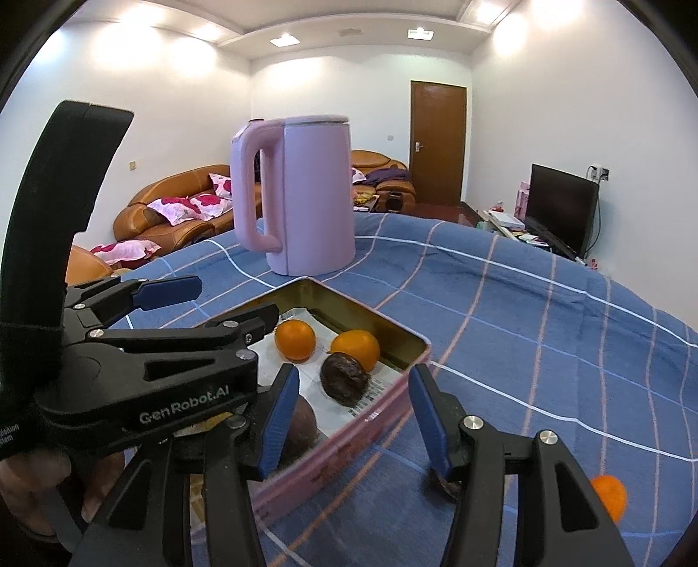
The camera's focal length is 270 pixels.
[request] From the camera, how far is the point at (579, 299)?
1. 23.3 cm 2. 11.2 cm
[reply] 1
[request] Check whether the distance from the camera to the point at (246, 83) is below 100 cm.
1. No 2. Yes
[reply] 1
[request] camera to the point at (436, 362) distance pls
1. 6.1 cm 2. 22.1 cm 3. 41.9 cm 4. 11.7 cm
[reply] 2
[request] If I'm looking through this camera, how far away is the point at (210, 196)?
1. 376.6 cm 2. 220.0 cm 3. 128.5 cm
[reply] 2
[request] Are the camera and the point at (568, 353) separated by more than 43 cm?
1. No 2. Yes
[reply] 1
